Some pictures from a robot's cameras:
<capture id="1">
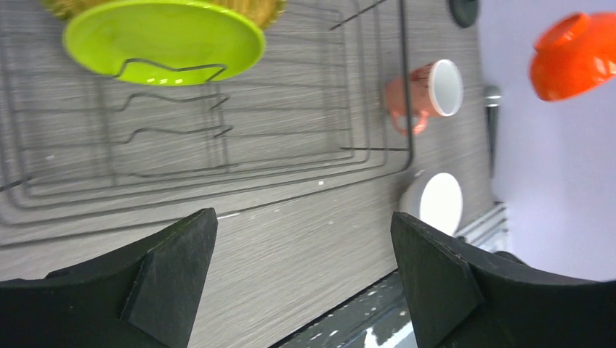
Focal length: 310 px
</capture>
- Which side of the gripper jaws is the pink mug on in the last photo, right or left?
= right
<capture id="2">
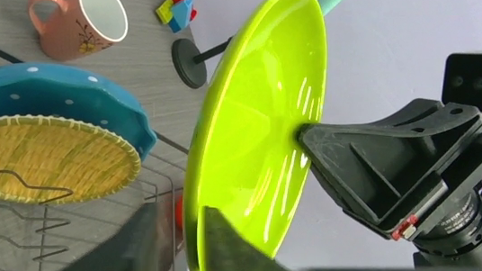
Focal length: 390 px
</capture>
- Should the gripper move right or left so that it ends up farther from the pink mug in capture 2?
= right
